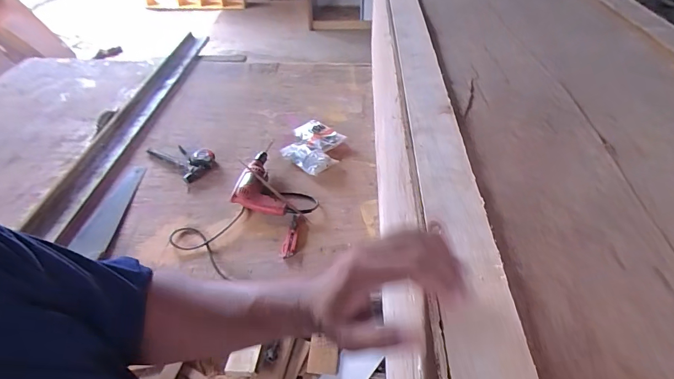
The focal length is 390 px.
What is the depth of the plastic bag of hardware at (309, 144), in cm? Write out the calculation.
Edge pixels: (293, 131), (337, 160)
Actual size ~ 18.1 cm
Size in the image = sqrt((337 - 293)**2 + (160 - 131)**2) = 53 px
Depth = focal length * actual size / size in the image = 390 * 18.1 / 53 = 133.2 cm
